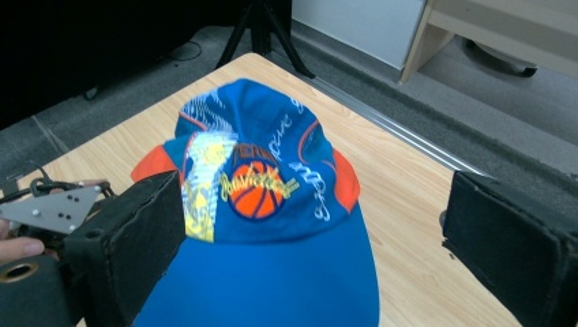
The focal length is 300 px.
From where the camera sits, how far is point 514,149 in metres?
1.26

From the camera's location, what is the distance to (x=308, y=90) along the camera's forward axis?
23.94 inches

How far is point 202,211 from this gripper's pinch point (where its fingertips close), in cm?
8.8

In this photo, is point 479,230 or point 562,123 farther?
point 562,123

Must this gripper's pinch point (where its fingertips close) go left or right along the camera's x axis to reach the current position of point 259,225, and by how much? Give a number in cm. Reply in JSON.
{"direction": "left", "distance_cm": 2.5}

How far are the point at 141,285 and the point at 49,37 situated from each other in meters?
1.56

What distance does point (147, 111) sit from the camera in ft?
1.89

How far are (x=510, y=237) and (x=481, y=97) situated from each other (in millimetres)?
1687

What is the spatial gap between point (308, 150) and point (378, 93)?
53.44 inches

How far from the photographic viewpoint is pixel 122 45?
144.2 cm

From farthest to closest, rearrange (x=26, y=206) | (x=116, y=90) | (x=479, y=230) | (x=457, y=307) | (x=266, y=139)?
(x=116, y=90) → (x=457, y=307) → (x=26, y=206) → (x=266, y=139) → (x=479, y=230)

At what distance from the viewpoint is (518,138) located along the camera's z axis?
50.95 inches

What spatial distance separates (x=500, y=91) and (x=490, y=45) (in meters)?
0.41

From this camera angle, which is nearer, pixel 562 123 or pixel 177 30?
pixel 562 123

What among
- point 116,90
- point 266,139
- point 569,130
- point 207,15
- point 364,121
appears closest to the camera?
point 266,139

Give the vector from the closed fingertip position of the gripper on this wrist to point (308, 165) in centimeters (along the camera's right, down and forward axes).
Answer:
(0.5, -0.5, 8.9)

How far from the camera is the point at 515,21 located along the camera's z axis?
1.07m

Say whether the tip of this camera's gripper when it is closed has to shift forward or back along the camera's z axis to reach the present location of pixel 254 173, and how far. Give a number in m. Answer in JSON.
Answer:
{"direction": "forward", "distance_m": 0.051}

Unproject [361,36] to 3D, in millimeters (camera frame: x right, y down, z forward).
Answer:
(377, -654, 1518)

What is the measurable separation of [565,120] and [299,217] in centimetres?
174.5

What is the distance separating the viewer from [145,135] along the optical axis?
21.19 inches

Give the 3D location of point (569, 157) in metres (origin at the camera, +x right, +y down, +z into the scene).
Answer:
(1.168, -0.024, 1.225)

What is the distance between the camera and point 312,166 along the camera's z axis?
198 millimetres

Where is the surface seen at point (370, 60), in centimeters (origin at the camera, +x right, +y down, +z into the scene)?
(43.3, -54.5, 156.8)

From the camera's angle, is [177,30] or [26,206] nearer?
[26,206]

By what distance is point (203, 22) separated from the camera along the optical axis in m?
1.74

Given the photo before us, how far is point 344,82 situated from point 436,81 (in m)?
0.48
